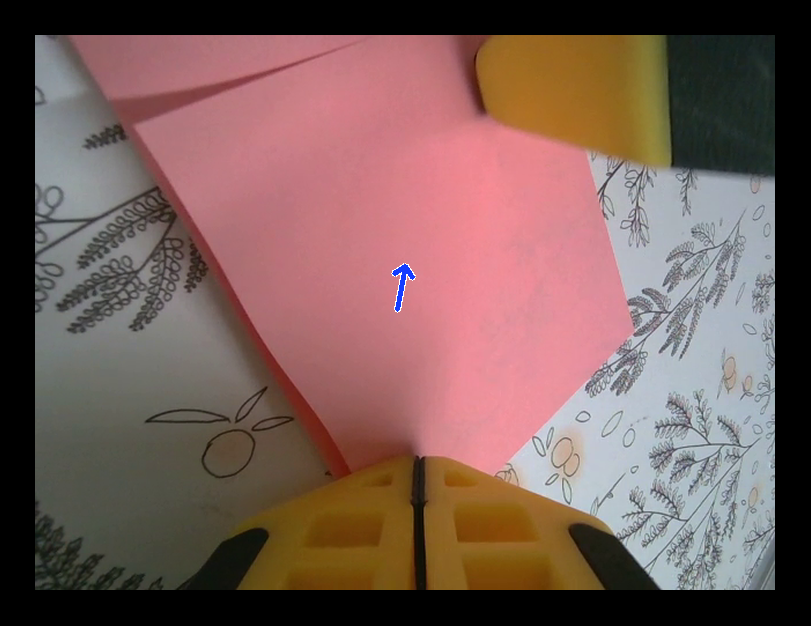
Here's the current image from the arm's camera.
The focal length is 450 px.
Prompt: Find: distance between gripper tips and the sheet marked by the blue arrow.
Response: Approx. 4.4 centimeters

